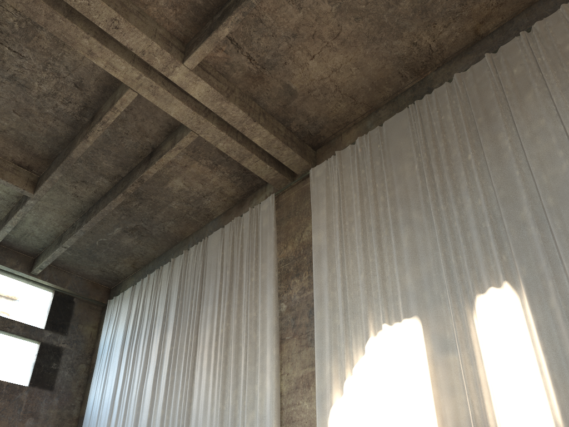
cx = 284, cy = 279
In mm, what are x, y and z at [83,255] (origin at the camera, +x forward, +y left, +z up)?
(14854, 6110, 733)

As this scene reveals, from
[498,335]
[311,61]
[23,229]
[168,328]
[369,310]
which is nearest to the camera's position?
[498,335]

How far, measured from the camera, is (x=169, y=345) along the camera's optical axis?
12.1 meters

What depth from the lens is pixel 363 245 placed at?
8.66m

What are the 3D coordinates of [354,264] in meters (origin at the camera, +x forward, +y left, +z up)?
(8.71, -1.25, 0.27)

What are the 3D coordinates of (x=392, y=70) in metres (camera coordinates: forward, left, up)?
(9.35, -2.07, 4.01)

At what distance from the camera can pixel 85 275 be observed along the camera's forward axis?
52.0ft

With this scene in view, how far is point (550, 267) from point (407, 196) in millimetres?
2863

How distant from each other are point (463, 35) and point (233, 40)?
4119mm

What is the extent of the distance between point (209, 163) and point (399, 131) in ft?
15.0

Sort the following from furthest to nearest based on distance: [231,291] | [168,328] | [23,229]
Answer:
[23,229] → [168,328] → [231,291]

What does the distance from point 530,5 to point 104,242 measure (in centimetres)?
1172

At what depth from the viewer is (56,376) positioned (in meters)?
14.5

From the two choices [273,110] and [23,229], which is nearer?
[273,110]

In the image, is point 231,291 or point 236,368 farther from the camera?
point 231,291

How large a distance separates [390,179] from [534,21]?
11.2 ft

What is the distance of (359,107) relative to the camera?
10.1 meters

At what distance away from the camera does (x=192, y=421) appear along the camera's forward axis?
1028 cm

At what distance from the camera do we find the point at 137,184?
1133 centimetres

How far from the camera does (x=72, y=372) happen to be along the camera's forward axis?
14.9m

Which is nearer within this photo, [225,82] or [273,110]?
[225,82]

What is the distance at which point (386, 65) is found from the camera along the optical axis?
9273 millimetres

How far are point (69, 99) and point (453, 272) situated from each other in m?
8.21
